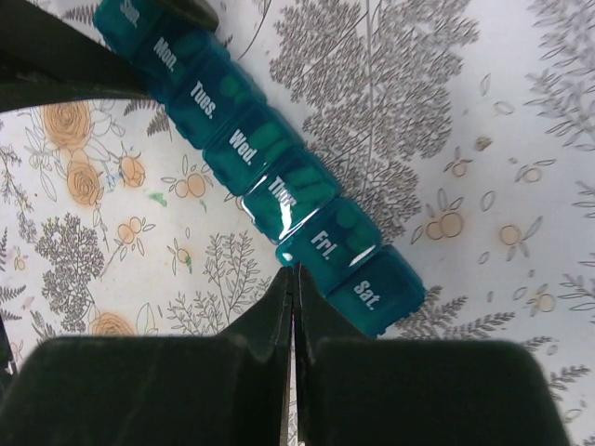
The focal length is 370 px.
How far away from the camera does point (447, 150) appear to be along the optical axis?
0.16 metres

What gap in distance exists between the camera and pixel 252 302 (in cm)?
20.4

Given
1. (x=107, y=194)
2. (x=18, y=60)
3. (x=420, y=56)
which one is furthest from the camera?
(x=107, y=194)

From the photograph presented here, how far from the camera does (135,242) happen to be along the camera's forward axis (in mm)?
222

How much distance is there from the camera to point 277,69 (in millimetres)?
174

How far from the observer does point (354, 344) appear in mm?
34

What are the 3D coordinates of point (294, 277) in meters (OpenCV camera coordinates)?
(-0.001, 0.018, 0.129)

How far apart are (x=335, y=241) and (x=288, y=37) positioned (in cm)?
9.8

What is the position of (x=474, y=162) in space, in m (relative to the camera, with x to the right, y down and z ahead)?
(0.076, -0.028, 0.156)

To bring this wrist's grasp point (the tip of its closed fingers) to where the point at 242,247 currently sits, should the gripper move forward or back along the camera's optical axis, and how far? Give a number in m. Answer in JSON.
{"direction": "forward", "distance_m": 0.050}

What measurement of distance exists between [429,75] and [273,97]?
72mm

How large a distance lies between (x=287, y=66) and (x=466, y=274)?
5.02 inches

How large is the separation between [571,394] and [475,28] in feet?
0.54

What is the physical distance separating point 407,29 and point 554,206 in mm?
96

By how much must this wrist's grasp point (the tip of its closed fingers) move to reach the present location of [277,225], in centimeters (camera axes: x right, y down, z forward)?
(-0.8, -2.0, 1.6)

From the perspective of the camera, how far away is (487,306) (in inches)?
6.50

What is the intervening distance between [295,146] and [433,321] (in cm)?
10.5

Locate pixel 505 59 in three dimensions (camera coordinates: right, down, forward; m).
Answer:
(0.083, -0.067, 0.145)

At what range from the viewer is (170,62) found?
0.545 feet

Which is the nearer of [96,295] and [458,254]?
[458,254]

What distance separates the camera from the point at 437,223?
0.542 feet

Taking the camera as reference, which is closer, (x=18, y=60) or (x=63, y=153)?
(x=18, y=60)

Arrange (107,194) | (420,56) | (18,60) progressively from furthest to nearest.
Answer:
1. (107,194)
2. (420,56)
3. (18,60)

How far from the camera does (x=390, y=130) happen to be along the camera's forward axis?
0.16 m

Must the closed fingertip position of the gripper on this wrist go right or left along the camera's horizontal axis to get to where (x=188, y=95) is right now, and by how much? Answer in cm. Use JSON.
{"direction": "left", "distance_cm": 4.9}

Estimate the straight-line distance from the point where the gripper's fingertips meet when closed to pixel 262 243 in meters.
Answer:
0.05
